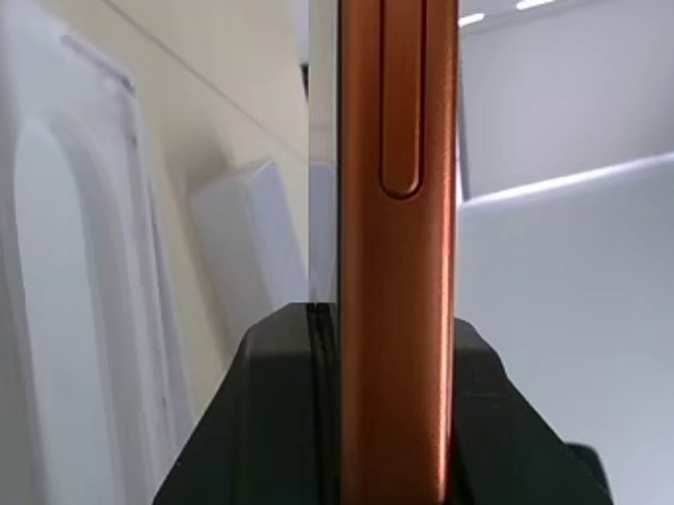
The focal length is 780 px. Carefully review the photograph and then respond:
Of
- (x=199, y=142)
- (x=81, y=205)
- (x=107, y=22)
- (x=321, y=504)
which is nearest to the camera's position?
(x=321, y=504)

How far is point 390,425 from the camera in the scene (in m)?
0.06

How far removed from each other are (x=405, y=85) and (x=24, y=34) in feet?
0.51

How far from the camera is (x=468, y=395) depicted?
0.242ft

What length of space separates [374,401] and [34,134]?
168mm

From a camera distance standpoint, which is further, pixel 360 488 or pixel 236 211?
pixel 236 211

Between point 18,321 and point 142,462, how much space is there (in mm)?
64

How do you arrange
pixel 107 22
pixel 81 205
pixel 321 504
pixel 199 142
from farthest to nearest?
1. pixel 199 142
2. pixel 107 22
3. pixel 81 205
4. pixel 321 504

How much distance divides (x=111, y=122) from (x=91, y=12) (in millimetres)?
58

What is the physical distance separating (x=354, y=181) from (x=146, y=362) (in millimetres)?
168

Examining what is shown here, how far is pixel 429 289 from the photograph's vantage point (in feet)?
0.20

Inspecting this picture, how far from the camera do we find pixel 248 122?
488 millimetres

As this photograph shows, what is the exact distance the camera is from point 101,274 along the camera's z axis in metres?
0.21

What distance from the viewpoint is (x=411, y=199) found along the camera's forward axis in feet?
0.20

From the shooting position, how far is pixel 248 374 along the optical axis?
0.07 metres

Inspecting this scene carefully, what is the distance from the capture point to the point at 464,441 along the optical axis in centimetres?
6.7

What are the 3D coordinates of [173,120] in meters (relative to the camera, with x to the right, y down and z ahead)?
(-0.072, -0.058, 0.339)

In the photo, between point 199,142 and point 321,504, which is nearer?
point 321,504

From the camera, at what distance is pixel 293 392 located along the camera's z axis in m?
0.07

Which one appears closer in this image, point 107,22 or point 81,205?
point 81,205

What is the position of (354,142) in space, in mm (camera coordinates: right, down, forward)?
(1, -9, 62)

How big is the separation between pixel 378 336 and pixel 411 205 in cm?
1.1

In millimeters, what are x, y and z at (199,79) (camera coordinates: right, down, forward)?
(-71, -89, 393)
